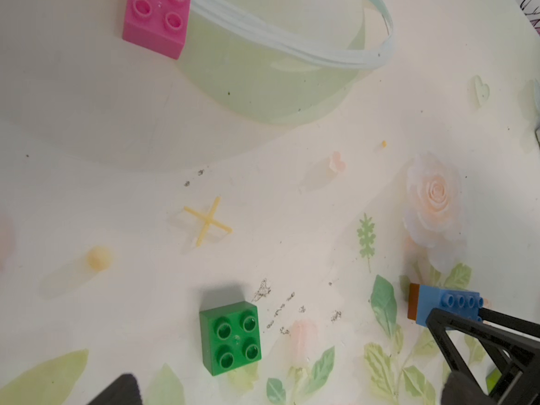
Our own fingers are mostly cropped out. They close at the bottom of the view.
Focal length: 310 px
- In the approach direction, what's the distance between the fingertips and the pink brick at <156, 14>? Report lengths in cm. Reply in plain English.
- Moving straight along its axis, the tool tip reaches the level of the pink brick at <156, 14> after 14.1cm.
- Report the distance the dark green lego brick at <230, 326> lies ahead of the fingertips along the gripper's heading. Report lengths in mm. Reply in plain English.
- The fingertips would draw level with the dark green lego brick at <230, 326> after a forward move of 74mm.
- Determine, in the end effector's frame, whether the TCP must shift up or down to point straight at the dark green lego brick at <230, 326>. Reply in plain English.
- To aim directly at the dark green lego brick at <230, 326>, the end effector must shift, in its own frame, down.
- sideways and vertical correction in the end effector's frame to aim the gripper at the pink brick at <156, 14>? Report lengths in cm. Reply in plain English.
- Aligning the claw with the pink brick at <156, 14> in the gripper frame takes 7.6cm left and 10.3cm up.
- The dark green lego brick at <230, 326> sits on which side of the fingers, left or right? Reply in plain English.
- Relative to my fingers, the dark green lego brick at <230, 326> is on my left.
